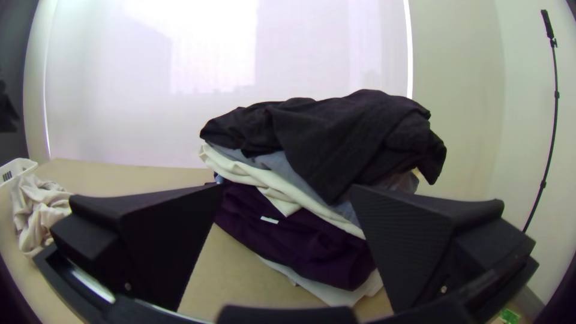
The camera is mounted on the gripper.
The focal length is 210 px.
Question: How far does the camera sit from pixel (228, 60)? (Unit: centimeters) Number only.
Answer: 60

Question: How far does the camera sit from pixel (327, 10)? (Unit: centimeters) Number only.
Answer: 59

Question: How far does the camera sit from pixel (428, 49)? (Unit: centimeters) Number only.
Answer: 57

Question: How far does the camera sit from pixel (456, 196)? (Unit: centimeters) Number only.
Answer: 49

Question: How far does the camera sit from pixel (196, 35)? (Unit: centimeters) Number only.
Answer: 57

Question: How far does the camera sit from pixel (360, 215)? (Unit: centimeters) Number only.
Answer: 9

